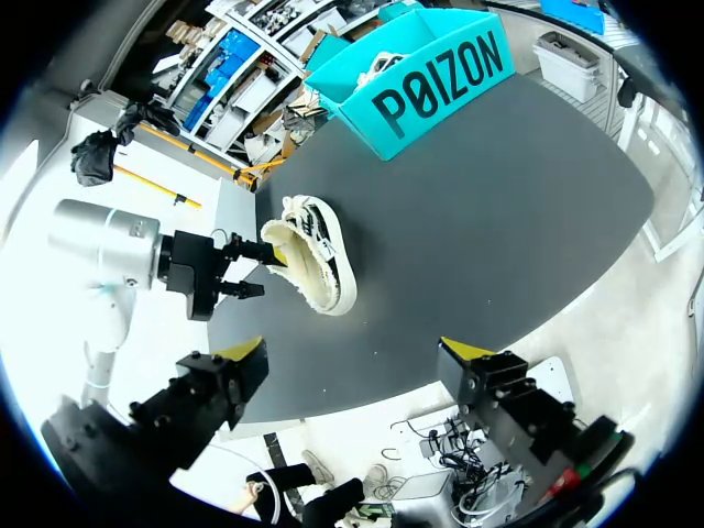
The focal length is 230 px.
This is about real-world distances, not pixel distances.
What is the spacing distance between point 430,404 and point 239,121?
8.675ft

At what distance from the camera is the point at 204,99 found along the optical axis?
4.710 feet

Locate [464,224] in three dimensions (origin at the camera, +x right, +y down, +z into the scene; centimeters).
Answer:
(15.9, -5.3, 30.1)

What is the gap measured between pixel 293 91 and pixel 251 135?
71.8 centimetres

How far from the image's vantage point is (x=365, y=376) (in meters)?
0.324

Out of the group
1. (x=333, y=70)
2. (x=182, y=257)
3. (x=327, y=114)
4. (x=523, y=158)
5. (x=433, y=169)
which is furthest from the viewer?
(x=327, y=114)

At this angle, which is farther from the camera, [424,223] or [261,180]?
[261,180]

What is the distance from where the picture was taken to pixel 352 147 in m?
0.489

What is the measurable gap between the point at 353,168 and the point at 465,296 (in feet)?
1.120

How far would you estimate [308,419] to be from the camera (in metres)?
1.255

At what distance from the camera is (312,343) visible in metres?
0.399

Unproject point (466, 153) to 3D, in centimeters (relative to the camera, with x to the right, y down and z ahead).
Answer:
(19.0, -18.2, 32.3)

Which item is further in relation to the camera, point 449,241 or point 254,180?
point 254,180

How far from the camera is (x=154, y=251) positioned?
0.202 meters

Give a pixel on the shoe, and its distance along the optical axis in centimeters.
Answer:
(312,259), 37.1 centimeters

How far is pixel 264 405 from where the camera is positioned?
434 millimetres

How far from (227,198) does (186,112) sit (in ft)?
7.994

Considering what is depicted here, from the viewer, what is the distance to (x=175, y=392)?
0.053m
